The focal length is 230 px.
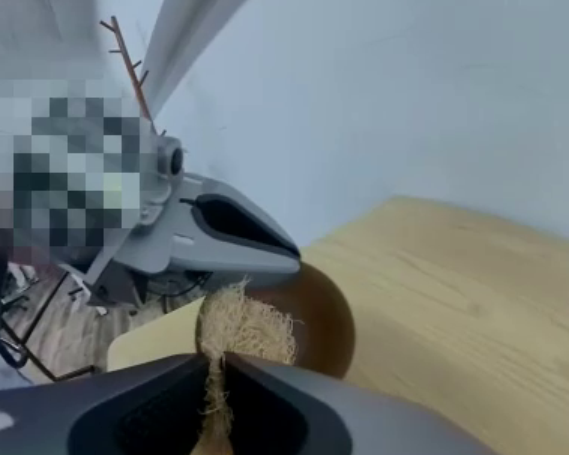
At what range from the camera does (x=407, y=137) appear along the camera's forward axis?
0.436 meters

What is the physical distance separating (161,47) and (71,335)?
194.4 centimetres

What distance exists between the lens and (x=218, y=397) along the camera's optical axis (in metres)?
0.090

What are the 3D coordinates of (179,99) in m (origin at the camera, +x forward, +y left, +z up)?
(1.122, 0.562, 0.755)

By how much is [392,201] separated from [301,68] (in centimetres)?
38.6

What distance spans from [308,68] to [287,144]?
0.761 feet

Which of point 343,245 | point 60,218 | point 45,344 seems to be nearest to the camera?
point 60,218

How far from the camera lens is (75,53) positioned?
162.5cm

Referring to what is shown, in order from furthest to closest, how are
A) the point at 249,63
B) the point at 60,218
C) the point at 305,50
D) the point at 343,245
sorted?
the point at 249,63 > the point at 305,50 > the point at 343,245 > the point at 60,218

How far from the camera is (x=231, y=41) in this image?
2.075 ft

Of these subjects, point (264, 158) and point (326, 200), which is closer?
point (326, 200)

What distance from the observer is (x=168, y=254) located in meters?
0.106

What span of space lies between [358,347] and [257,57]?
750 mm

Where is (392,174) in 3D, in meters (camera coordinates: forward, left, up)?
(0.495, -0.237, 0.113)

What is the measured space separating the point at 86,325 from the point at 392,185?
1.956 m

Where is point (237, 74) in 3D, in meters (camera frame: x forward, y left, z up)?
(0.698, 0.132, 0.530)

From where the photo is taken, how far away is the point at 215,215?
168mm

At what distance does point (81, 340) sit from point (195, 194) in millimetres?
1722

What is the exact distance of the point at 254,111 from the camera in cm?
73.2

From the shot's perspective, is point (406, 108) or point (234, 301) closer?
point (234, 301)

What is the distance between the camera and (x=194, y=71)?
0.877 metres

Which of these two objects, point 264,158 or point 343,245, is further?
point 264,158

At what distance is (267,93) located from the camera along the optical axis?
2.131 ft
